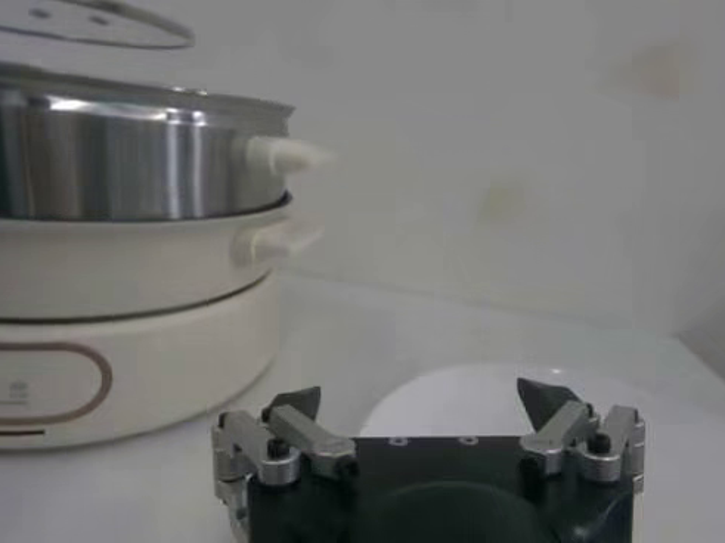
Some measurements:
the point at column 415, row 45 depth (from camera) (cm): 60.0
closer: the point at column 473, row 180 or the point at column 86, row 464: point at column 86, row 464
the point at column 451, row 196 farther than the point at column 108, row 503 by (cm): 36.1
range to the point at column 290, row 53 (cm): 63.7
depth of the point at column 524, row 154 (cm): 60.7
